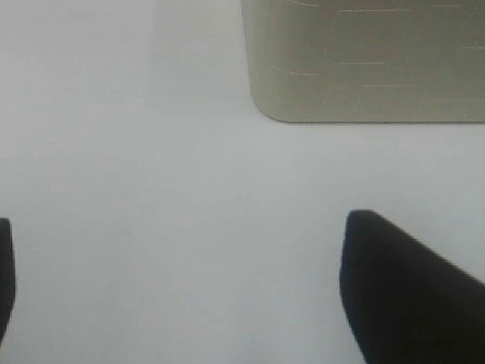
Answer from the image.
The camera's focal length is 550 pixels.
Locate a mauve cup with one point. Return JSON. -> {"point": null}
